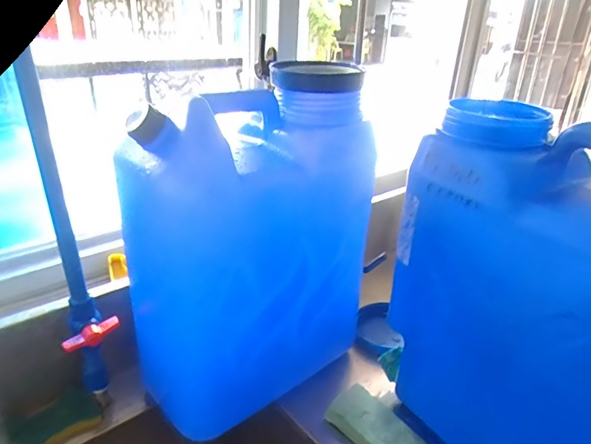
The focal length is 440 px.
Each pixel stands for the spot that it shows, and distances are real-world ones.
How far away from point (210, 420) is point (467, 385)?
1.002 ft

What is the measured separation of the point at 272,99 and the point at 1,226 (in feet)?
1.695

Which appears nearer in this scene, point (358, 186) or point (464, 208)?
point (464, 208)

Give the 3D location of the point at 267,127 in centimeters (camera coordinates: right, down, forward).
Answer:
(-3.5, -11.6, 54.6)

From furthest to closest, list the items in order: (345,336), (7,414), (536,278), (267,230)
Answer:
(345,336), (7,414), (267,230), (536,278)

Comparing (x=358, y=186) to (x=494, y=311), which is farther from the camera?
(x=358, y=186)

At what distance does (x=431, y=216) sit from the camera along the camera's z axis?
493mm

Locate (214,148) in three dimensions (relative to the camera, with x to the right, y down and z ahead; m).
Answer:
(-0.080, -0.072, 0.437)

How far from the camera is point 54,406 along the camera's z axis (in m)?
0.586

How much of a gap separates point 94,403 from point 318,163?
45.0cm

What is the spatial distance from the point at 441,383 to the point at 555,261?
207mm

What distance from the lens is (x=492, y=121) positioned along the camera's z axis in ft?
1.498

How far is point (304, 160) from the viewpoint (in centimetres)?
52.7

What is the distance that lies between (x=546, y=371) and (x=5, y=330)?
1.986 ft

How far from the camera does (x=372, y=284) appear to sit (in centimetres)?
98.7

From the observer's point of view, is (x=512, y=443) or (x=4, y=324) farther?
(x=4, y=324)

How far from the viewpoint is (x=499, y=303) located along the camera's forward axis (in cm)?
44.5

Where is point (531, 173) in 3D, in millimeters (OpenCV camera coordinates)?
(233, -48, 440)

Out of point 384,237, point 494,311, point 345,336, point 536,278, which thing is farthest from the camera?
point 384,237

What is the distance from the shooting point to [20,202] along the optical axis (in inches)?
28.25

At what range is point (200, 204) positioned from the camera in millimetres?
426

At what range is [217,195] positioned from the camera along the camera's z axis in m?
0.431

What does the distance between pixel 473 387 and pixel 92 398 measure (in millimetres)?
494
